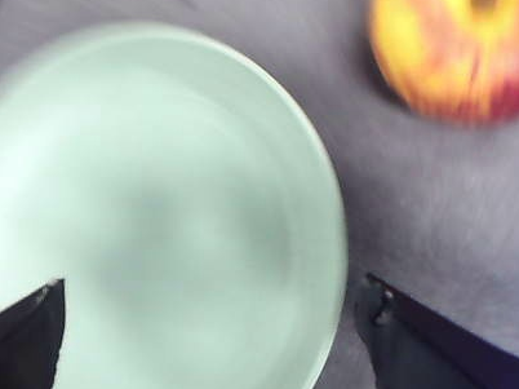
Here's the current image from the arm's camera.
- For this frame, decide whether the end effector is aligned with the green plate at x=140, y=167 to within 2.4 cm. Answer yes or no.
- no
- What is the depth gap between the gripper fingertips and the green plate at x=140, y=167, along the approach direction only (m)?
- 0.159 m
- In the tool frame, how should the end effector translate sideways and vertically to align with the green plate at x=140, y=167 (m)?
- 0.036 m to the left, then 0.022 m down
